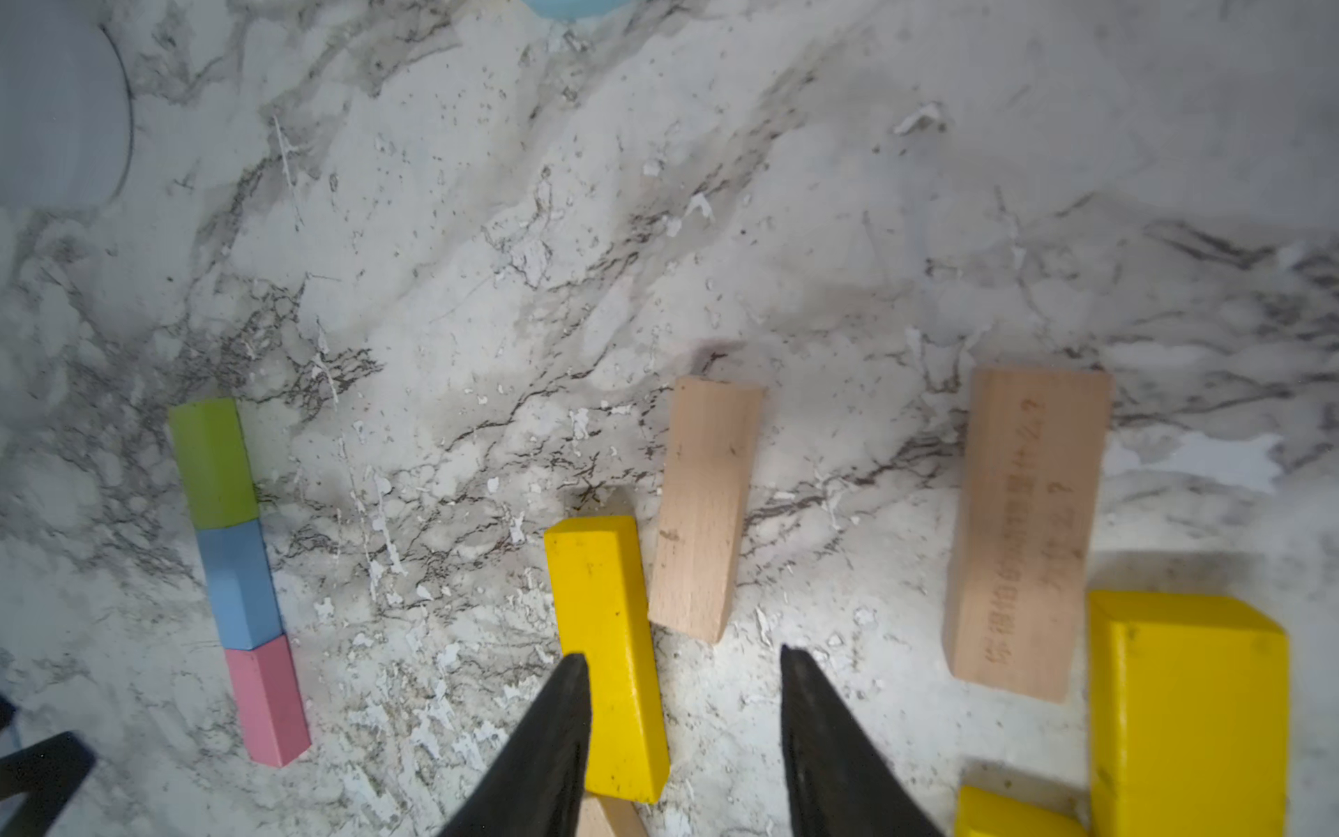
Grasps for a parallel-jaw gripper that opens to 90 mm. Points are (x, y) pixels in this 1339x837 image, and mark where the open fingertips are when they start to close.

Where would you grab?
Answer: [[641, 485], [782, 522]]

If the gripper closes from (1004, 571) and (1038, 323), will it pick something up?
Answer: No

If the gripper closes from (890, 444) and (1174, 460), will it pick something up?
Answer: Yes

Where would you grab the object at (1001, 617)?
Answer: [[908, 506], [1122, 537]]

